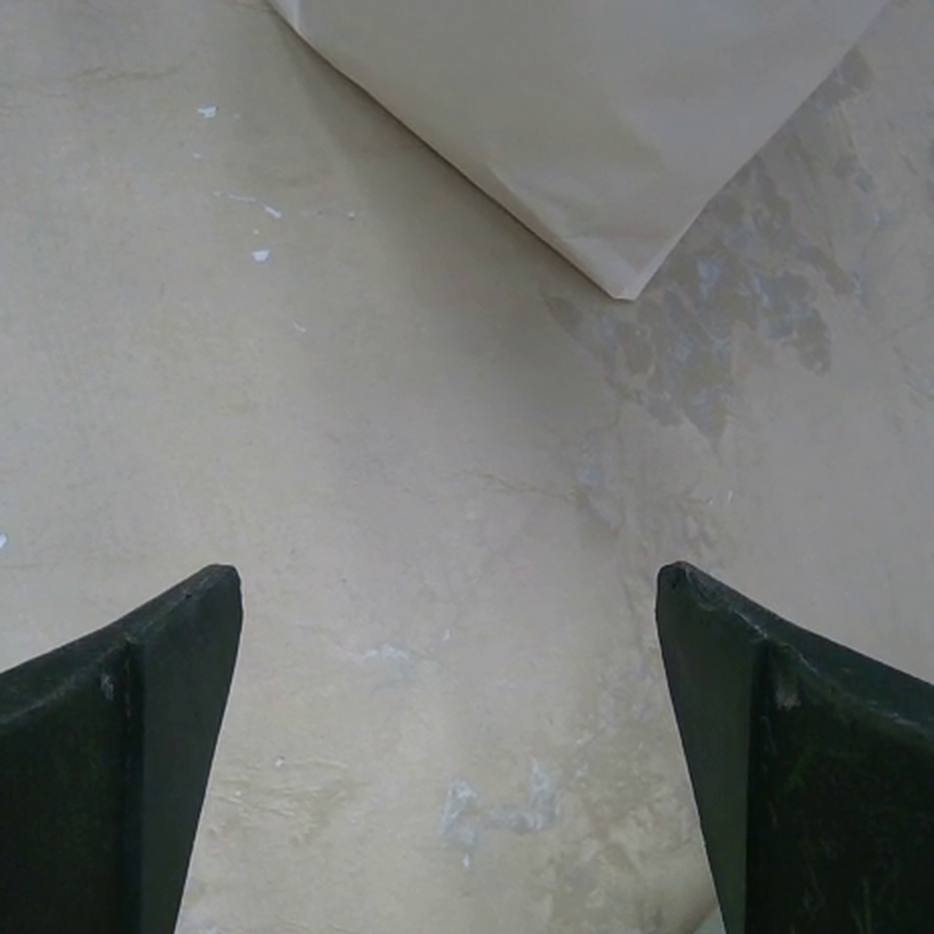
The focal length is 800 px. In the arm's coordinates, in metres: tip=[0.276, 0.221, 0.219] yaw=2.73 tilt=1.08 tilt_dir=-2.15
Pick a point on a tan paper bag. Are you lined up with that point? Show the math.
Tan paper bag: at (604, 115)
Spot straight below the gripper: (314, 604)
Error right in the image ≈ 0.089 m
Error up in the image ≈ 0.176 m
Image right, in the arm's axes = (cos(yaw), sin(yaw)) = (cos(2.73), sin(2.73)) = (-0.916, 0.400)
Image up, in the arm's axes = (-sin(yaw), cos(yaw)) = (-0.400, -0.916)
Move = error right × image right + error up × image up = 0.089 × (-0.916, 0.400) + 0.176 × (-0.400, -0.916) = (-0.152, -0.126) m
New position = tip + move = (0.276, 0.221) + (-0.152, -0.126) = (0.124, 0.095) m
Distance to move = √((-0.152)² + (-0.126)²) = 0.197 m
Lined up (within 0.02 m)? 0.197 ≥ 0.02, so no
